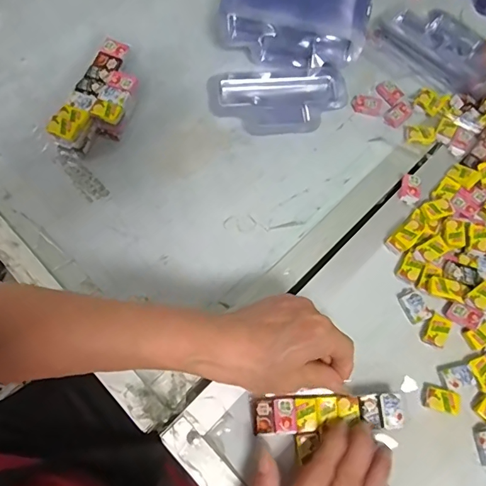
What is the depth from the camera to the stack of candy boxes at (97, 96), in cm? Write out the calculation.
Opposite edges: (129, 46), (59, 146)
Actual span parallel to the image plane ≈ 11.8 cm
Span in pixels = √((129 - 59)² + (146 - 46)²) = 122 px
Focal length ≈ 440 px
Distance from the camera = focal length · actual span / span in pixels = 440 · 11.8 / 122 = 42.6 cm
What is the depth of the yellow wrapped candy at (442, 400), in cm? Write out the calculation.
Opposite edges: (424, 395), (460, 406)
Actual span parallel to the image plane ≈ 3.0 cm
Span in pixels = √((460 - 424)² + (406 - 395)²) = 38 px
Distance from the camera = focal length · actual span / span in pixels = 440 · 3.0 / 38 = 34.7 cm
